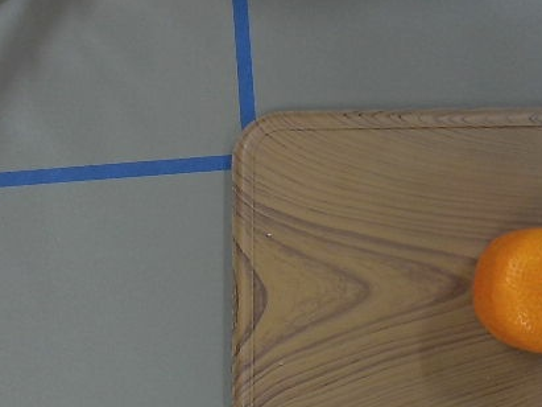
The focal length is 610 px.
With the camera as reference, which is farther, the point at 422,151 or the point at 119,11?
the point at 119,11

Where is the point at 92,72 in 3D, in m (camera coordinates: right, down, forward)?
(-0.120, -0.088, 0.412)

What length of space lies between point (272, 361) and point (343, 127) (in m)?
0.15

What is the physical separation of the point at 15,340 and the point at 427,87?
31.4 centimetres

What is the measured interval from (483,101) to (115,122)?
24.1cm

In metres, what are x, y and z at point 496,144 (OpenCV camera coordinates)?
(0.141, -0.036, 0.392)

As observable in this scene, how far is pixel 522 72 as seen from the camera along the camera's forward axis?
40.9 centimetres

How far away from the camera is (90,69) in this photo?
41.2cm

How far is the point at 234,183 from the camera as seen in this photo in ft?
1.29

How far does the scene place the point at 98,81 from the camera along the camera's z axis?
0.41 meters

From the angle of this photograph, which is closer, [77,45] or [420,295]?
[420,295]

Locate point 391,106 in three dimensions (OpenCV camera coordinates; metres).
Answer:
(0.078, -0.063, 0.407)

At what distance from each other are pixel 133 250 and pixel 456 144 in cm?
21.6

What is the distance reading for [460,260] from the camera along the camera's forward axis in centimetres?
38.4

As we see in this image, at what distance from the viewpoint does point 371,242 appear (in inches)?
15.17

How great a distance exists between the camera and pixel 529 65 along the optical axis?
41.0cm

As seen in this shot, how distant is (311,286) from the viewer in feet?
1.25

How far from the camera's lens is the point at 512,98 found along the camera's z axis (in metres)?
0.41

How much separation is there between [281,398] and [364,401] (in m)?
0.05

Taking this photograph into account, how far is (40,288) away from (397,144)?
0.25m
